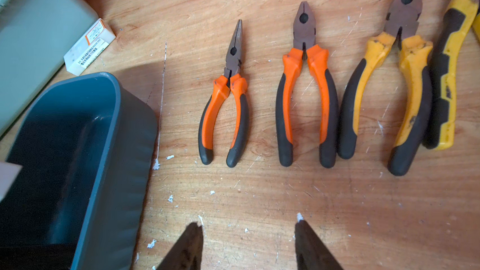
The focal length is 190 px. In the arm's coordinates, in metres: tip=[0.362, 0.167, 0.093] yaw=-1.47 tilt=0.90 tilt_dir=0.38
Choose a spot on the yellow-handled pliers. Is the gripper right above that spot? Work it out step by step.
Yellow-handled pliers: at (470, 10)
Going straight down, the gripper lands at: (278, 221)
Error right in the picture ~ 0.167 m
Error up in the picture ~ 0.148 m
Picture right, in the arm's axes = (cos(yaw), sin(yaw)) = (cos(-1.47), sin(-1.47)) = (0.101, -0.995)
Picture up, in the arm's axes = (-sin(yaw), cos(yaw)) = (0.995, 0.101)
Move = error right * picture right + error up * picture up = 0.167 * (0.101, -0.995) + 0.148 * (0.995, 0.101) = (0.164, -0.151) m
Goal = tip + move = (0.362, 0.167) + (0.164, -0.151) = (0.526, 0.016) m
Distance to move = sqrt(0.164**2 + (-0.151)**2) = 0.223 m
Lined up (within 0.02 m)? 0.223 >= 0.02, so no
